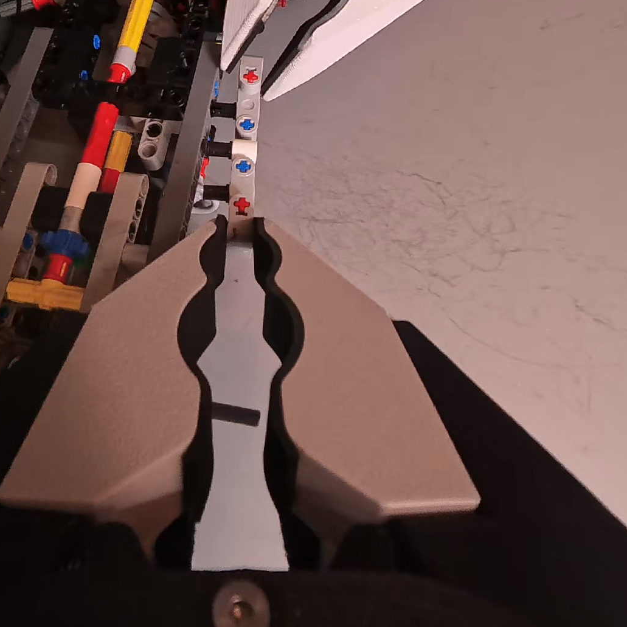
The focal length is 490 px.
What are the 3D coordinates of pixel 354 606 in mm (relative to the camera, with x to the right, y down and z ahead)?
(3, 29, 54)

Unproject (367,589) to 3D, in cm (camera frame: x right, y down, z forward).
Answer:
(0.5, 2.8, 5.5)

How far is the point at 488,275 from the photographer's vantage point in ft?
0.732

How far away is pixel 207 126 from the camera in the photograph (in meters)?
0.154

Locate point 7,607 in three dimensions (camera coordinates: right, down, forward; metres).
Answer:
(-0.031, 0.030, 0.049)

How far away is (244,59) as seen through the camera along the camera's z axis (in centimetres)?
15.8

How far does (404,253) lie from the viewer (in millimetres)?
217

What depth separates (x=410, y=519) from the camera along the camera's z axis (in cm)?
6.8

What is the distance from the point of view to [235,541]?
0.183 meters

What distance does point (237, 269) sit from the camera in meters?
0.202

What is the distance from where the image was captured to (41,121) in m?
0.185

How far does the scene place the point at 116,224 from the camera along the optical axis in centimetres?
13.9
